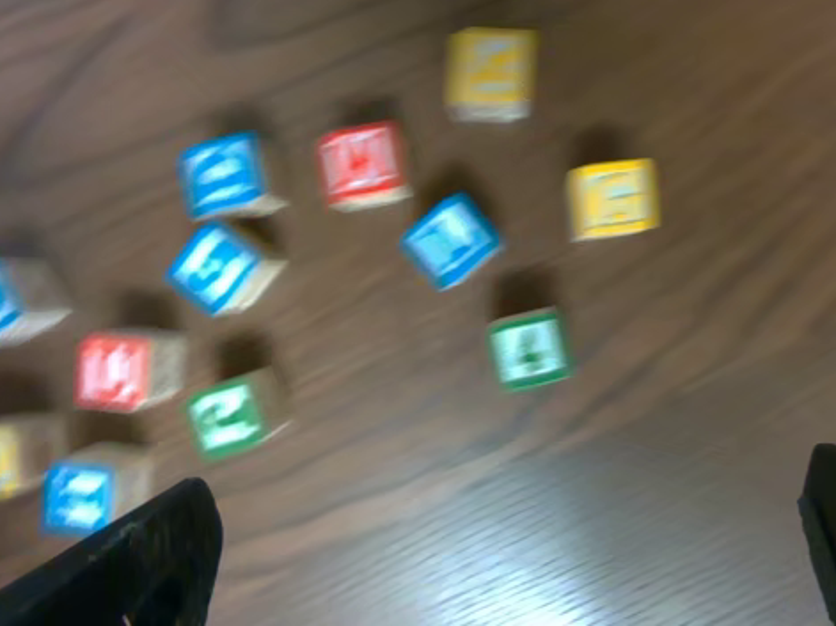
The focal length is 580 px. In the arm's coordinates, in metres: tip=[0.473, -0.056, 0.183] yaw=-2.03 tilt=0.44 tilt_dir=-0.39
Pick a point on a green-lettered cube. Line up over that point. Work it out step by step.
Green-lettered cube: at (528, 341)
Spot straight below the gripper: (506, 388)
Error right in the picture: about 0.009 m
Error up in the picture: about 0.021 m
Picture right, in the arm's axes = (cos(yaw), sin(yaw)) = (cos(-2.03), sin(-2.03)) = (-0.443, -0.896)
Picture up, in the arm's axes = (-sin(yaw), cos(yaw)) = (0.896, -0.443)
Move = error right * picture right + error up * picture up = 0.009 * (-0.443, -0.896) + 0.021 * (0.896, -0.443) = (0.015, -0.017) m
New position = tip + move = (0.473, -0.056) + (0.015, -0.017) = (0.488, -0.073) m
Length of the move = sqrt(0.015^2 + (-0.017)^2) = 0.023 m
Lined up before the move (within 0.02 m)? 0.023 >= 0.02, so no
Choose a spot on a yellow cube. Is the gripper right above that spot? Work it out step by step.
Yellow cube: at (615, 208)
Spot straight below the gripper: (506, 388)
Error right in the picture: about 0.046 m
Error up in the picture: about 0.080 m
Picture right, in the arm's axes = (cos(yaw), sin(yaw)) = (cos(-2.03), sin(-2.03)) = (-0.443, -0.896)
Picture up, in the arm's axes = (-sin(yaw), cos(yaw)) = (0.896, -0.443)
Move = error right * picture right + error up * picture up = 0.046 * (-0.443, -0.896) + 0.080 * (0.896, -0.443) = (0.051, -0.077) m
New position = tip + move = (0.473, -0.056) + (0.051, -0.077) = (0.524, -0.133) m
Length of the move = sqrt(0.051^2 + (-0.077)^2) = 0.092 m
Lined up (within 0.02 m)? 0.092 >= 0.02, so no
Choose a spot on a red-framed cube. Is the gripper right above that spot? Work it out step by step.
Red-framed cube: at (359, 149)
Spot straight below the gripper: (506, 388)
Error right in the picture: about -0.066 m
Error up in the picture: about 0.104 m
Picture right, in the arm's axes = (cos(yaw), sin(yaw)) = (cos(-2.03), sin(-2.03)) = (-0.443, -0.896)
Picture up, in the arm's axes = (-sin(yaw), cos(yaw)) = (0.896, -0.443)
Move = error right * picture right + error up * picture up = -0.066 * (-0.443, -0.896) + 0.104 * (0.896, -0.443) = (0.122, 0.013) m
New position = tip + move = (0.473, -0.056) + (0.122, 0.013) = (0.595, -0.043) m
Length of the move = sqrt(0.122^2 + 0.013^2) = 0.123 m
Lined up (within 0.02 m)? 0.123 >= 0.02, so no
